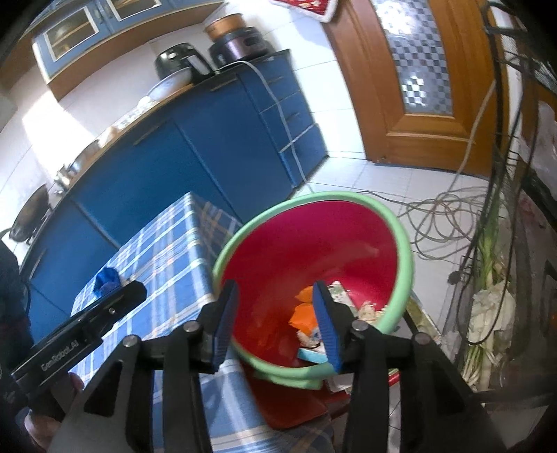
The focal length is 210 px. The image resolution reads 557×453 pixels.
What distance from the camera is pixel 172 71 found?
726 mm

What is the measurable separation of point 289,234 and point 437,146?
993 millimetres

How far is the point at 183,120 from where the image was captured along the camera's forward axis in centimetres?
69.1

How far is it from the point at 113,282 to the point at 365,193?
1093 millimetres

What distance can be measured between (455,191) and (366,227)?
0.918 meters

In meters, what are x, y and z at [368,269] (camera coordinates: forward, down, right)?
(0.355, 0.070, 0.167)

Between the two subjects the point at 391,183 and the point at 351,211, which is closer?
the point at 351,211

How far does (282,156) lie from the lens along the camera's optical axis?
1.103 metres

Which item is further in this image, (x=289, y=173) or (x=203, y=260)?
(x=289, y=173)

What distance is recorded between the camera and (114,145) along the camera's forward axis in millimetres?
533

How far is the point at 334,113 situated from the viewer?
1.102 m

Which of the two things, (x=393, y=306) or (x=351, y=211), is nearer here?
(x=393, y=306)

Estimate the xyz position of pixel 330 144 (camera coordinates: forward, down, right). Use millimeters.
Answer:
(1308, -573, 361)

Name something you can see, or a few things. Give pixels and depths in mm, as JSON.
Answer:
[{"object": "light blue packet", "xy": [312, 355], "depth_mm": 316}]

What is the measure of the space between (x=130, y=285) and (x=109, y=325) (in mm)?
39

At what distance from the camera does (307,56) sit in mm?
876

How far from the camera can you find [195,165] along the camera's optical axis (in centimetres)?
78.7

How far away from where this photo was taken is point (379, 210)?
0.725 ft
